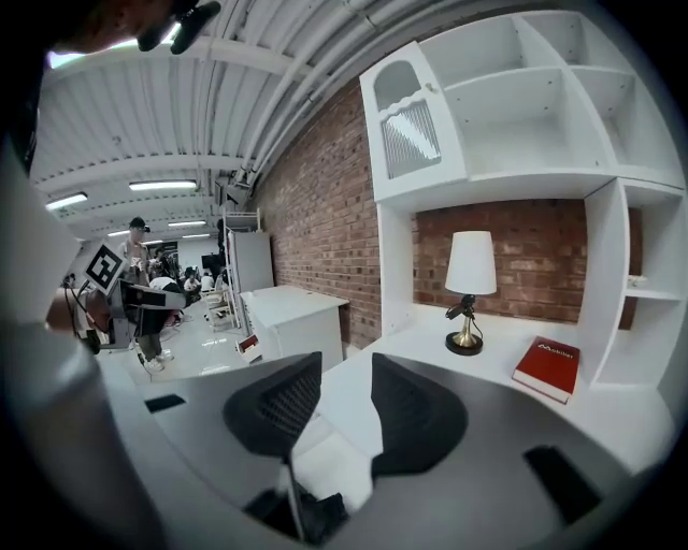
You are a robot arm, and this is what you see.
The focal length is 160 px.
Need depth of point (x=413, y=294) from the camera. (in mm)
Its depth is about 817 mm.
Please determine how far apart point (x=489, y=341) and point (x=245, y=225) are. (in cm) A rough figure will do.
Estimated: 367 cm.
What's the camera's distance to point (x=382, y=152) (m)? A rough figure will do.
Estimated at 0.47 m.
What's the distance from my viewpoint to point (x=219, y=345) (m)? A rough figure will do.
Approximately 1.88 m.
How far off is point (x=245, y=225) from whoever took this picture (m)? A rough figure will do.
Roughly 2.84 m from the viewpoint.
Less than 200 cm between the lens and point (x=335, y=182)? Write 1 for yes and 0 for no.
1
